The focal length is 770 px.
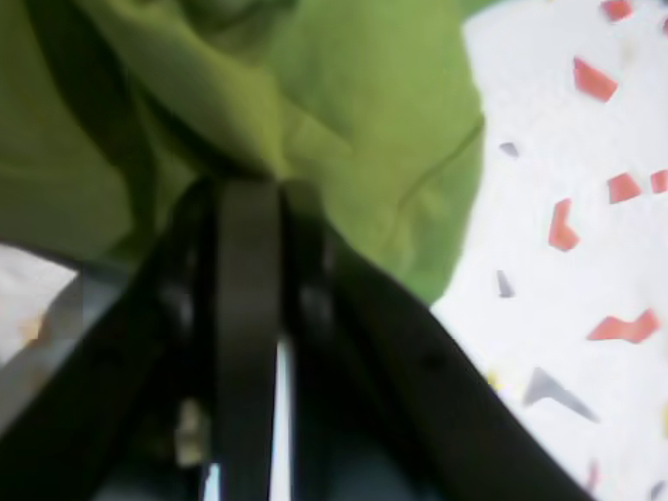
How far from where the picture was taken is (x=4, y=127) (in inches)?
4.85

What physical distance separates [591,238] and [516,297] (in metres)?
0.025

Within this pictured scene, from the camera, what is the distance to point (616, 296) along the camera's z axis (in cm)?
19.5

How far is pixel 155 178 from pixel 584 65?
112mm

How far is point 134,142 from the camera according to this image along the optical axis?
134mm

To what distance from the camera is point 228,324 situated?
0.091 m

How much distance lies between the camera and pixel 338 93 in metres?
0.142

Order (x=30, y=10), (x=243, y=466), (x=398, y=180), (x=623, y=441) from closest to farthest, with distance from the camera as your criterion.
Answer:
(x=243, y=466) < (x=30, y=10) < (x=398, y=180) < (x=623, y=441)

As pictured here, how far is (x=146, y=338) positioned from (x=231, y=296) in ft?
0.039

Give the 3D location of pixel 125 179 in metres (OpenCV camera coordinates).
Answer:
(-0.037, -0.012, 0.133)

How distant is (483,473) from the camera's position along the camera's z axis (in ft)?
0.224

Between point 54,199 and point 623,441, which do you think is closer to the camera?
point 54,199

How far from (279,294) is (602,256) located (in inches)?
4.82

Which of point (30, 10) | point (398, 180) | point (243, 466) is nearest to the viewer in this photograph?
point (243, 466)

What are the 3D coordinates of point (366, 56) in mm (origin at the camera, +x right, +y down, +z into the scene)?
(5, -35, 144)

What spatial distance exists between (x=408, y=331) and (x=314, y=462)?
0.88 inches

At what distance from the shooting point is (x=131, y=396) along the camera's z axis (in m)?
0.076

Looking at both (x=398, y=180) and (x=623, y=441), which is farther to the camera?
(x=623, y=441)

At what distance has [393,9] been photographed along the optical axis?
0.479 ft

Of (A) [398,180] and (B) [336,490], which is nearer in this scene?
(B) [336,490]

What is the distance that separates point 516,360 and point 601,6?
8.7cm

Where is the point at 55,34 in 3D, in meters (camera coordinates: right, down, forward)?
(-0.047, -0.036, 0.129)

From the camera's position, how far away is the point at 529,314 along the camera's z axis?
186mm
